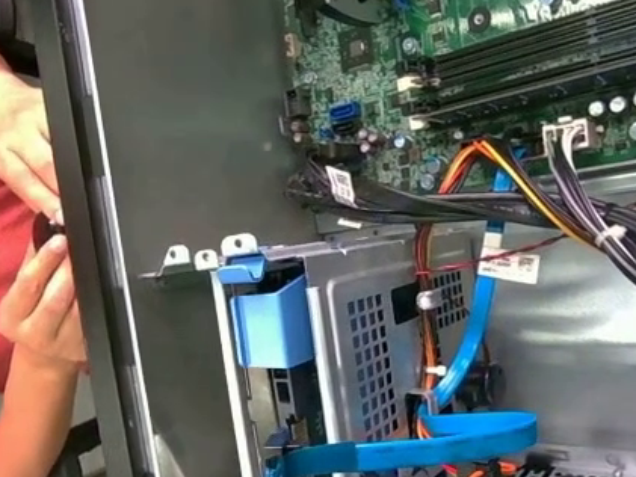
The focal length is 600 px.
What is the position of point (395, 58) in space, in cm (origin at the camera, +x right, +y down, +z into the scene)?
(4.2, -9.8, 33.1)

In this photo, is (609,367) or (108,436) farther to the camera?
(609,367)

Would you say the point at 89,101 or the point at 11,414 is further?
the point at 11,414

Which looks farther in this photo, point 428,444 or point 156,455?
point 156,455

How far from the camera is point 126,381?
24.4cm

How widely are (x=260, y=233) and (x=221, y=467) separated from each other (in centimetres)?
12.6

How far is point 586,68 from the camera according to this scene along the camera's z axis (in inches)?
10.46

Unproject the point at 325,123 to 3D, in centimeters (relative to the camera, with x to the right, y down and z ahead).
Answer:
(0.5, -6.8, 36.1)

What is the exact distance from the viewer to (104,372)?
0.801 feet

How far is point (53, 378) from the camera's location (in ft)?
1.941

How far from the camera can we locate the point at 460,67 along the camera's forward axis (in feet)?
0.994

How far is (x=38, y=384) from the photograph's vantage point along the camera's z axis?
59.3 centimetres

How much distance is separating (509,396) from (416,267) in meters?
0.109

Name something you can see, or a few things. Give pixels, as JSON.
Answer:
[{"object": "blue data cable", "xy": [419, 446]}]

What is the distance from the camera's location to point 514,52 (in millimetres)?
286

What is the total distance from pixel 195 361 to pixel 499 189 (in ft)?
0.523

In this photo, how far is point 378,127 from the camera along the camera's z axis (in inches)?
13.38

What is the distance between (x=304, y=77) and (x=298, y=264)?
17.9 cm
